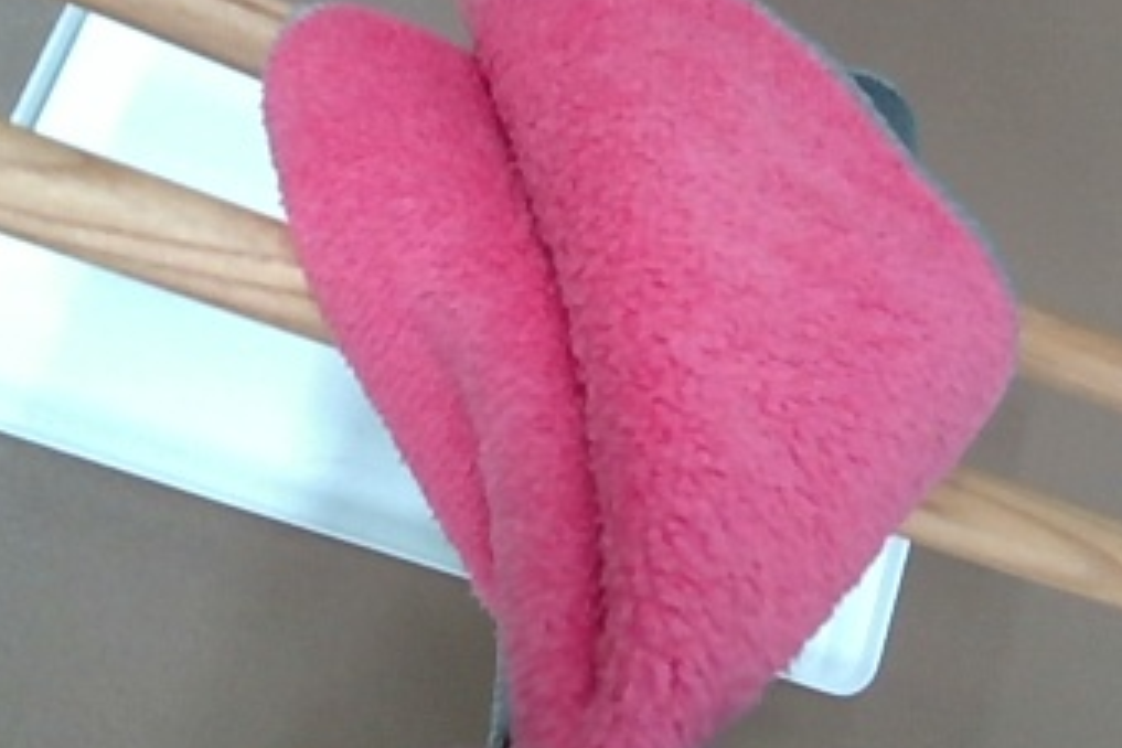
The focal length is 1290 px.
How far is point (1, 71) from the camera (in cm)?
29.5
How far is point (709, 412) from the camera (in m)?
0.134
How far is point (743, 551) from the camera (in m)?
0.126
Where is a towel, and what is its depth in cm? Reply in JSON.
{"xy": [673, 332], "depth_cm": 13.8}
